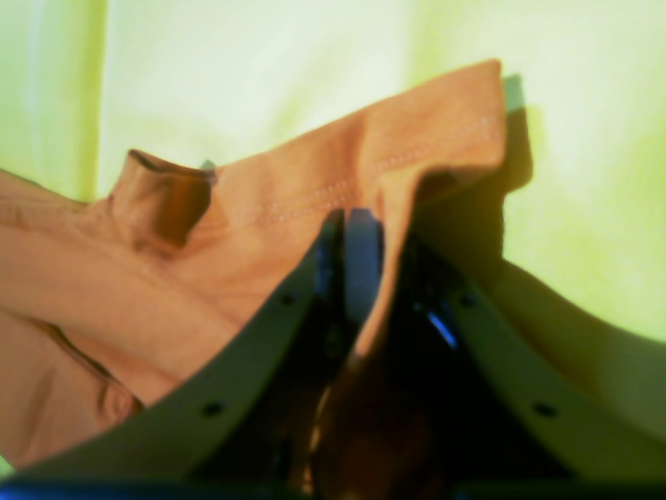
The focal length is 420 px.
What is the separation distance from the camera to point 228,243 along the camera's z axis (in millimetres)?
153

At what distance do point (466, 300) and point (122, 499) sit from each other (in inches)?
2.66

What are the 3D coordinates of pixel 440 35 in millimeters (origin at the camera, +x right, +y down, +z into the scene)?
(31, -62, 120)

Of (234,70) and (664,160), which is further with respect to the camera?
(234,70)

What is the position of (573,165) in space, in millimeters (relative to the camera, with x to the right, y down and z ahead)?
(63, -22, 105)

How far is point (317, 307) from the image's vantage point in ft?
0.281

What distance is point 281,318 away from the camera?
81 millimetres

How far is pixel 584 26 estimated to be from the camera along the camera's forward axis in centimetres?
10.0

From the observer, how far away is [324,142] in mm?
126

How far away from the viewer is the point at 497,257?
11.8 centimetres

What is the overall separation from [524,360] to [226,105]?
0.143 m

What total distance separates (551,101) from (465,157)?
0.092 ft

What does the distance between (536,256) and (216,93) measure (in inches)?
5.13

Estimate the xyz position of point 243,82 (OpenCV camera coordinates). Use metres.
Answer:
(-0.032, -0.062, 0.160)

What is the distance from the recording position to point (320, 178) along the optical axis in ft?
0.424

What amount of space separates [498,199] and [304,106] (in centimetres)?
7.4

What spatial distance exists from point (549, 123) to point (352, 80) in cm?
6.3

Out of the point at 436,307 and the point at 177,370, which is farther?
the point at 177,370

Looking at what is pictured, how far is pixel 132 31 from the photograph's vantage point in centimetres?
18.5

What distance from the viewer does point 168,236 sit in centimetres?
16.6
